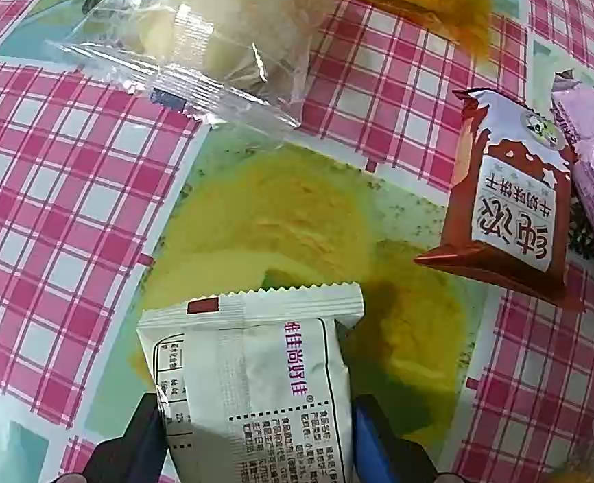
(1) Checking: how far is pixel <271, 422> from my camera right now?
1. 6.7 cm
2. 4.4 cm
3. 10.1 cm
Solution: 3
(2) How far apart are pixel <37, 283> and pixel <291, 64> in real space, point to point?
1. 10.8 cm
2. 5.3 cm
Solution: 1
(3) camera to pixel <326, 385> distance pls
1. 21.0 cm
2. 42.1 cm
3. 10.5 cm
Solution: 3
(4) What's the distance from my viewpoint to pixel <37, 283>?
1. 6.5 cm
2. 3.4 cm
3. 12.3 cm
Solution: 3
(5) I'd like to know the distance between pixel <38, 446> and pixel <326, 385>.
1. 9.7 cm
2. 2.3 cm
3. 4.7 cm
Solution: 1
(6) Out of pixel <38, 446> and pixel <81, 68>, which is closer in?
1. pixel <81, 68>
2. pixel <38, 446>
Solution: 2
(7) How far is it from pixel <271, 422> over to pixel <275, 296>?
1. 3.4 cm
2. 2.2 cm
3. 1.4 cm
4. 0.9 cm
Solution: 1
